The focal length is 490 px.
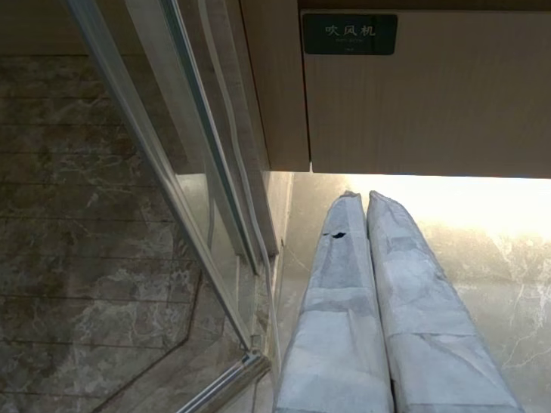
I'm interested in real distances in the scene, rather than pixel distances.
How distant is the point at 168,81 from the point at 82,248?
0.561m

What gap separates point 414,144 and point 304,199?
31.7 cm

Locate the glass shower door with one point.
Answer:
[169, 143]

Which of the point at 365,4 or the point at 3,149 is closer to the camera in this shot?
the point at 365,4

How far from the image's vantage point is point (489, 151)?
0.633m

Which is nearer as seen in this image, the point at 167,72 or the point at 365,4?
the point at 167,72

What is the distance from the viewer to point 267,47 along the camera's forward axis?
1.795 feet

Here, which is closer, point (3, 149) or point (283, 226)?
point (283, 226)

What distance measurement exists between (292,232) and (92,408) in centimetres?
41.7

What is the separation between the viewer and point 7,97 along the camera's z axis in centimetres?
111.9

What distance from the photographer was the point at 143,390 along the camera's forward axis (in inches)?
28.45

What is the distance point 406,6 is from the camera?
489 millimetres

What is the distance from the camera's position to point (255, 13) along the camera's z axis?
0.514 metres

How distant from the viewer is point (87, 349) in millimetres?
769

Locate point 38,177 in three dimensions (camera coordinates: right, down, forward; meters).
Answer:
(-0.441, -0.051, 0.982)

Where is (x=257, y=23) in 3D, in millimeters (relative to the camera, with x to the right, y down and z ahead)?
(-16, -187, 524)

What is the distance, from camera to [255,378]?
73.2 cm

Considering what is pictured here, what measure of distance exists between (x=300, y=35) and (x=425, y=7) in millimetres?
130
